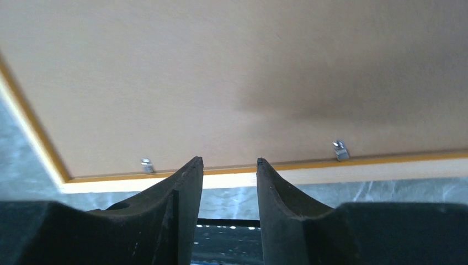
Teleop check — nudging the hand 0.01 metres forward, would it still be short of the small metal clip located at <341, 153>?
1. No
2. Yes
2
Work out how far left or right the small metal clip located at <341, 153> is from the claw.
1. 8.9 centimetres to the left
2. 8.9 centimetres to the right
2
